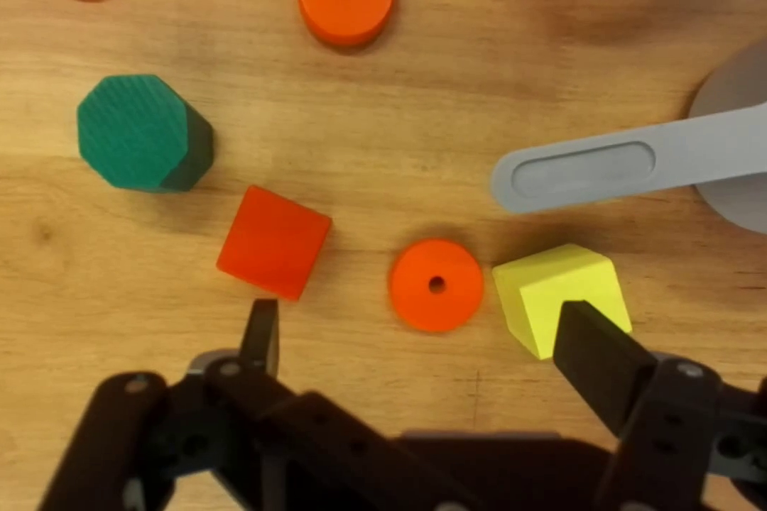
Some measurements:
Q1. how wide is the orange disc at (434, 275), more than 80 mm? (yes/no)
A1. no

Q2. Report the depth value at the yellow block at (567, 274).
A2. about 183 mm

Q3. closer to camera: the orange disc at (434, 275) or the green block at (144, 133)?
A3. the green block

